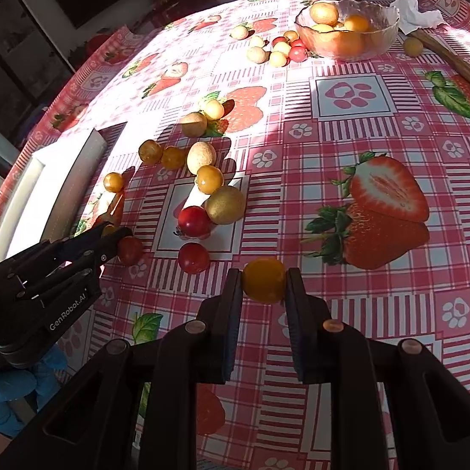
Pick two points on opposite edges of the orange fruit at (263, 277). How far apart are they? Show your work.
Physical size ≈ 2.1 cm
Edge pixels: (262, 258), (265, 302)
Apparent size = √((265 - 262)² + (302 - 258)²) = 44 px
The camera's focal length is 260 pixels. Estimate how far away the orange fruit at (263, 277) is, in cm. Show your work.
Depth = focal length × physical size / apparent size = 260 × 2.1 / 44 = 12.4 cm
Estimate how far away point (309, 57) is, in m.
0.27
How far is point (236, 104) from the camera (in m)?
0.26
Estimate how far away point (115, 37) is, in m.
0.51
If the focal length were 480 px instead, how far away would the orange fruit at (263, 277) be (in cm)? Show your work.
Depth = focal length × physical size / apparent size = 480 × 2.1 / 44 = 22.9 cm
